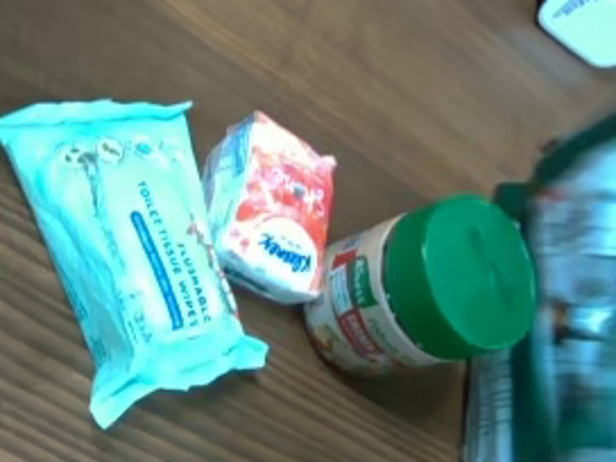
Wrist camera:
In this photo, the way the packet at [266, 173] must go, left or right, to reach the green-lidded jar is right.
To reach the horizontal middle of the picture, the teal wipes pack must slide right.
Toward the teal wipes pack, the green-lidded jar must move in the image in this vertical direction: up.
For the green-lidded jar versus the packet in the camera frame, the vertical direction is down.
